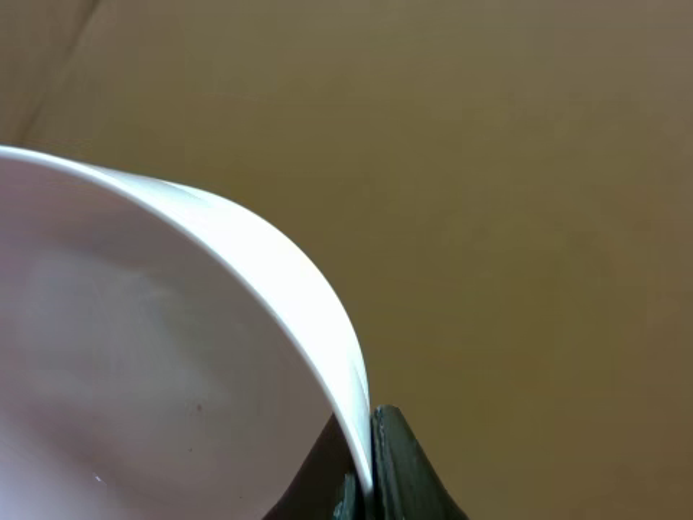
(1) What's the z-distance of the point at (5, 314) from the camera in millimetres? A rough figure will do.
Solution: Around 123 millimeters.
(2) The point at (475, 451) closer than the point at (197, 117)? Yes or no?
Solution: no
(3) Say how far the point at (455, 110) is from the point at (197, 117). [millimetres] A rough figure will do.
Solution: They're about 108 millimeters apart.
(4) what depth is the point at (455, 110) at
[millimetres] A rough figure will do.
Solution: About 199 millimeters.
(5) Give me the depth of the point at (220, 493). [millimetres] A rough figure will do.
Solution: Depth: 132 millimeters.
